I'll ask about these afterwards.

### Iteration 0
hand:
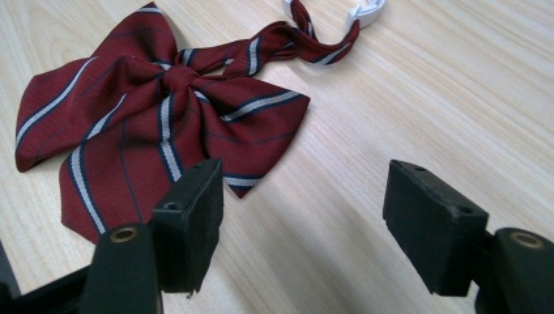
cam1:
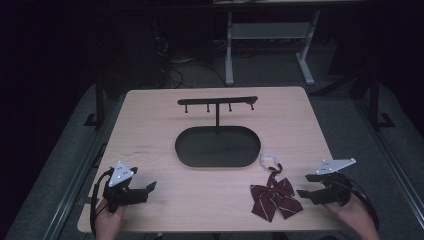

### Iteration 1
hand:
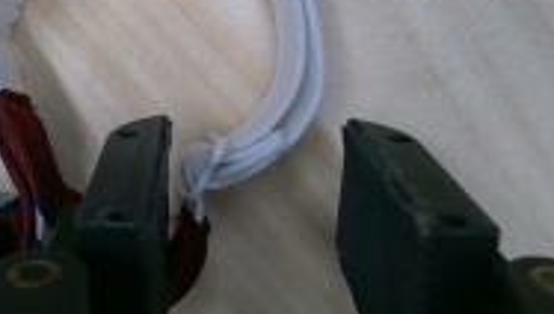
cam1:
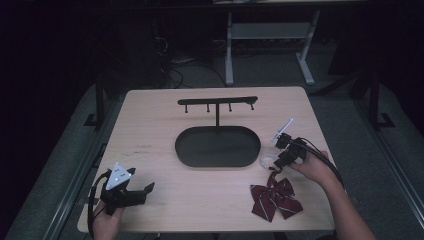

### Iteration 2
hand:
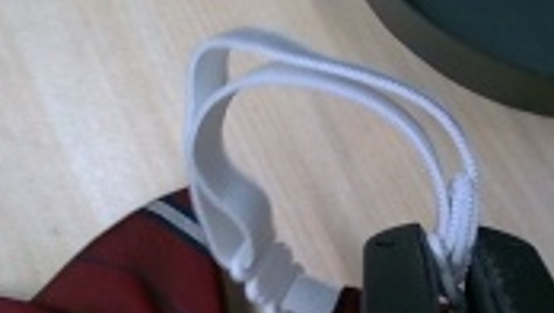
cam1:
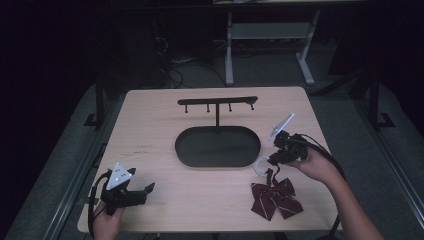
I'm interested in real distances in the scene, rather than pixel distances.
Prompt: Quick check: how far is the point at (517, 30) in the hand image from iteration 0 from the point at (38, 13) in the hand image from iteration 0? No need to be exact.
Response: roughly 299 mm

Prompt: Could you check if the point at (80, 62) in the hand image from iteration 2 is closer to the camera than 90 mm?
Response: nope

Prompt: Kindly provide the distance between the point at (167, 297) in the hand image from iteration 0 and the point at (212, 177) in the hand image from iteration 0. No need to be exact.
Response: roughly 67 mm

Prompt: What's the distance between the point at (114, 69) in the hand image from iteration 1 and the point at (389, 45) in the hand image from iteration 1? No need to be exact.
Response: roughly 51 mm

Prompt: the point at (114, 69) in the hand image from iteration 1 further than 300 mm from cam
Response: nope

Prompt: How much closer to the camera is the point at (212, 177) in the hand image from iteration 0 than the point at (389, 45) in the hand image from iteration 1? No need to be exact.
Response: 36 mm

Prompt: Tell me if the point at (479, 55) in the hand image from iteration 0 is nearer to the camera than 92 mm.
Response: nope

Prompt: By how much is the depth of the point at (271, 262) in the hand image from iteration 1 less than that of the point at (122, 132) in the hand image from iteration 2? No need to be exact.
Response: 78 mm

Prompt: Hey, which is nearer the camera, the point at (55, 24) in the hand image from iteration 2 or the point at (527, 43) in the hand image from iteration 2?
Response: the point at (527, 43) in the hand image from iteration 2

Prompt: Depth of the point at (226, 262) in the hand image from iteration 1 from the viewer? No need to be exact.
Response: roughly 119 mm

